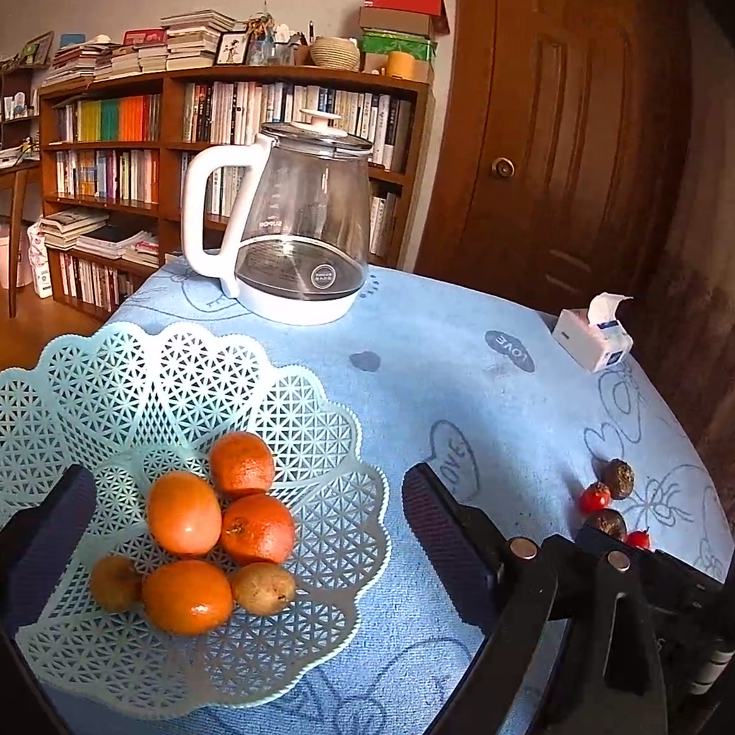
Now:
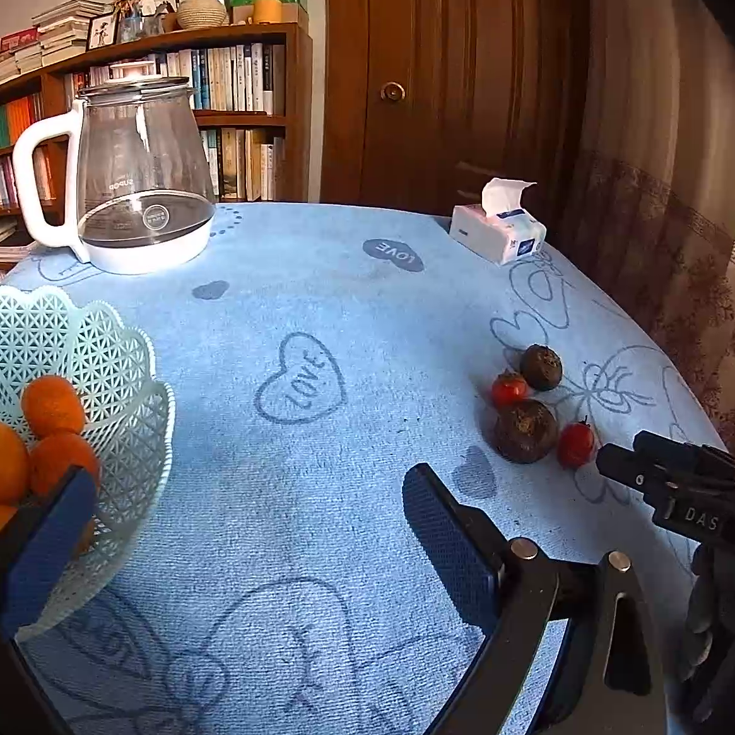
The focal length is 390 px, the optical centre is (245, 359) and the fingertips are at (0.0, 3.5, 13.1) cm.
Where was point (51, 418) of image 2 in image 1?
[248, 477]
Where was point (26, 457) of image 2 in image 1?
[219, 514]
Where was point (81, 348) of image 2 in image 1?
[268, 406]
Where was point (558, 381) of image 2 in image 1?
[629, 493]
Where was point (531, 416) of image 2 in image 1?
[611, 524]
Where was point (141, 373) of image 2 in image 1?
[342, 448]
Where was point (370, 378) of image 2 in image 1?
[497, 472]
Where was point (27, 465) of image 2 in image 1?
[221, 522]
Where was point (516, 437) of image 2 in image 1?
[597, 539]
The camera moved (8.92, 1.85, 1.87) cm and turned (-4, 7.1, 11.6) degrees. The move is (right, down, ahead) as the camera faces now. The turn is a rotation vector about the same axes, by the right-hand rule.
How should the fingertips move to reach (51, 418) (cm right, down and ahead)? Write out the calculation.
Match in image 1: (248, 477)
Lens distortion: too large to triangulate
Estimated depth: about 18.0 cm
Right of the camera: about -9.9 cm
Down from the camera: about 3.0 cm
From the fingertips = (right, down, depth) - fingertips = (-9.9, 3.0, 18.0) - (0.0, 3.5, 13.1) = (-9.9, -0.5, 4.9) cm
Between the fingers? no
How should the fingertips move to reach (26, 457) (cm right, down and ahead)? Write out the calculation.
Match in image 1: (219, 514)
Lens distortion: too large to triangulate
Estimated depth: about 16.4 cm
Right of the camera: about -10.7 cm
Down from the camera: about 4.8 cm
From the fingertips = (right, down, depth) - fingertips = (-10.7, 4.8, 16.4) - (0.0, 3.5, 13.1) = (-10.7, 1.3, 3.3) cm
Between the fingers? no
